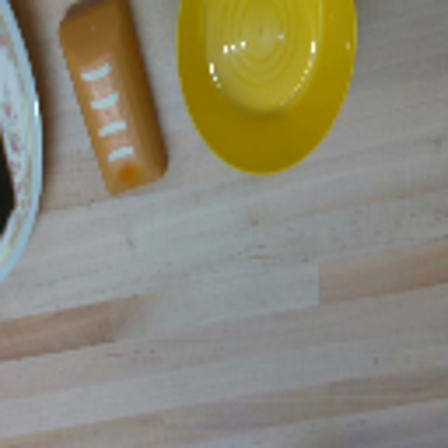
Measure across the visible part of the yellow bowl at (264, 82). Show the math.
Real size ≈ 11.8 cm
Edge pixels: (183, 87), (348, 87)
Apparent size = 348 − 183 = 165 px
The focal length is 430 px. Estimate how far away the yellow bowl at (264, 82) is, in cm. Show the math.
Depth = focal length × real size ÷ apparent size = 430 × 11.8 ÷ 165 = 30.8 cm
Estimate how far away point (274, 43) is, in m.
0.333
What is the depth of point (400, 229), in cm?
38.7
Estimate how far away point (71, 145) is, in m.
0.355
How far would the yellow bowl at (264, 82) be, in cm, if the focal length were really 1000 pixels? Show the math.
Depth = focal length × real size ÷ apparent size = 1000 × 11.8 ÷ 165 = 71.5 cm
